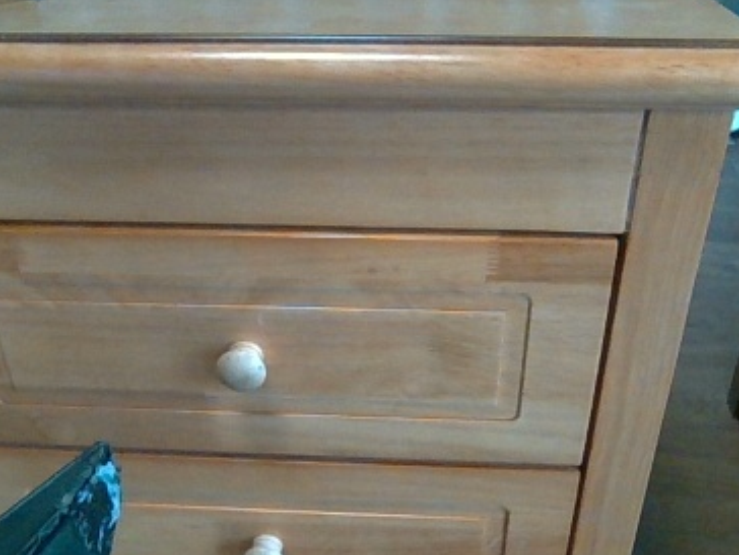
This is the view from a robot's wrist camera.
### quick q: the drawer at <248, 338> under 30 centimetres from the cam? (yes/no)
no

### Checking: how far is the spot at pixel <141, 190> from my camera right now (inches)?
15.0 inches

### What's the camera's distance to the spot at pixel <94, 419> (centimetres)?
46.1 centimetres

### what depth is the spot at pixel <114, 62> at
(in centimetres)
33.8 centimetres

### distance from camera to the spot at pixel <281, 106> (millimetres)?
353 millimetres

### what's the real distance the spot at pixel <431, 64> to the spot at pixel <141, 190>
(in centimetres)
14.9 centimetres

